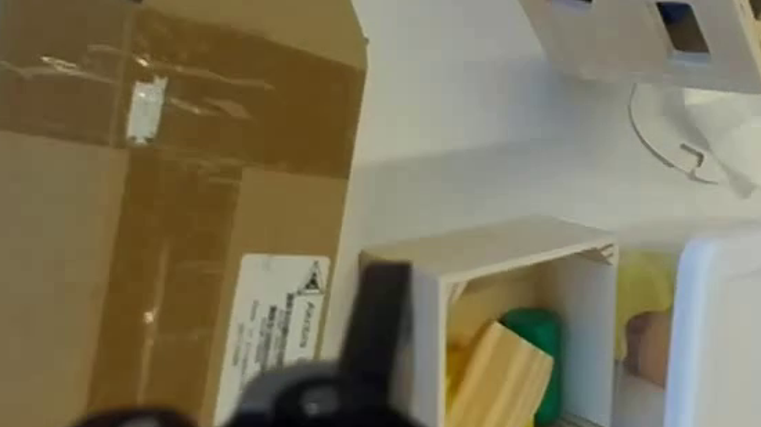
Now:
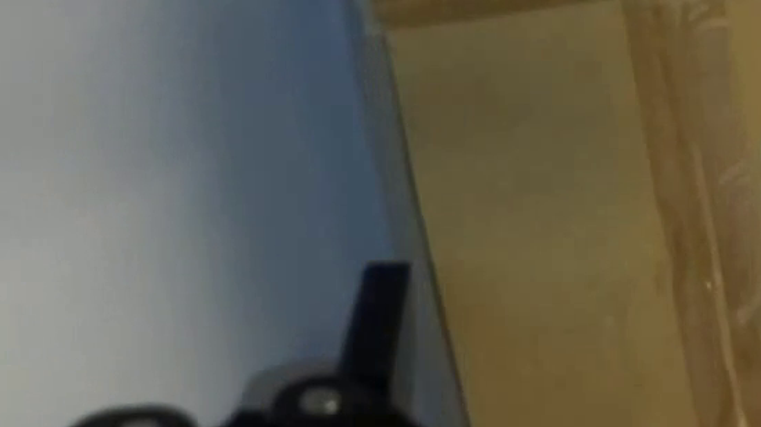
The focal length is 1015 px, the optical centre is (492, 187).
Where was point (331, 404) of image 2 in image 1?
on the gripper
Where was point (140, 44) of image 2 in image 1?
out of view
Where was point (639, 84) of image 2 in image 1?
[131, 198]
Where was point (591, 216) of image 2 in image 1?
[65, 253]
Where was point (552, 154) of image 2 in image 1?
[54, 215]
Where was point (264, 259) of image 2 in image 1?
out of view
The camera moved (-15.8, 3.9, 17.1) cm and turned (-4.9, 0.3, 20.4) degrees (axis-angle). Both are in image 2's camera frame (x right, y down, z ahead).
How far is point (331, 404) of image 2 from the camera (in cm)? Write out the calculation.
Same point in image 1: it moves with the camera, so can't triangulate
Depth ≈ 11.5 cm
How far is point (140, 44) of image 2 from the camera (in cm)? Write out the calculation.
Same point in image 1: out of view, so can't triangulate
Depth ≈ 19.4 cm
